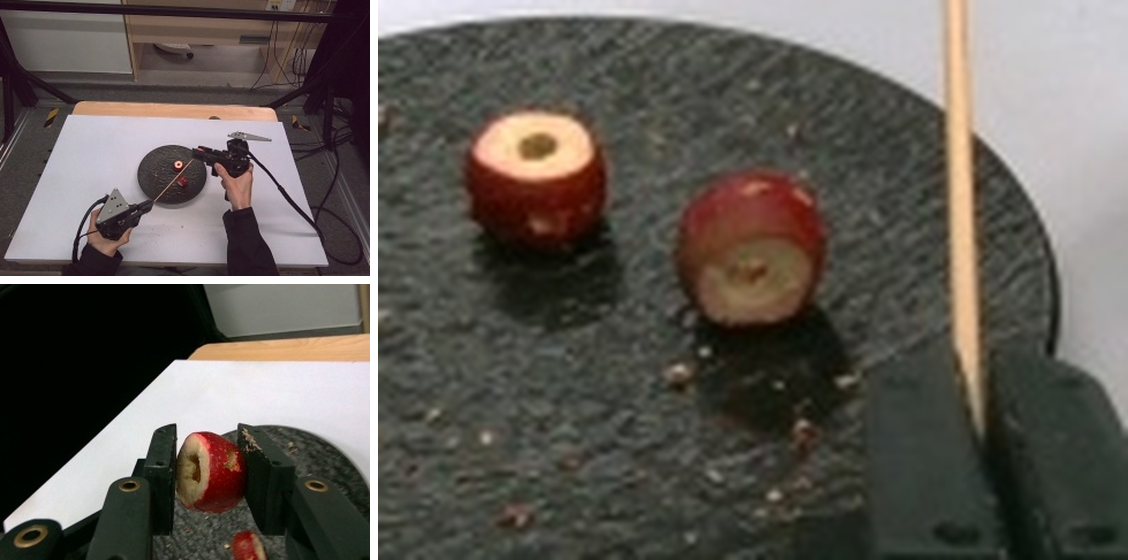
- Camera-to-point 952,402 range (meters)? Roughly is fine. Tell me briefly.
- Estimated at 0.10 m.
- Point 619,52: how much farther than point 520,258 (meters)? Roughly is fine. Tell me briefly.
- Around 0.05 m, I think.
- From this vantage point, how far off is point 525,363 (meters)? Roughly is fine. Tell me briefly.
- It's roughly 0.24 m from the lens.
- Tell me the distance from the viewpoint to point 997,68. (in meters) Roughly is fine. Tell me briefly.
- It's 0.36 m away.
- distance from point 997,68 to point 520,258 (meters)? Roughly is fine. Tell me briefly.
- That's roughly 0.17 m.
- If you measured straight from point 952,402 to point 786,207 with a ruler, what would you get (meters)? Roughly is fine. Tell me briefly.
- Close to 0.14 m.
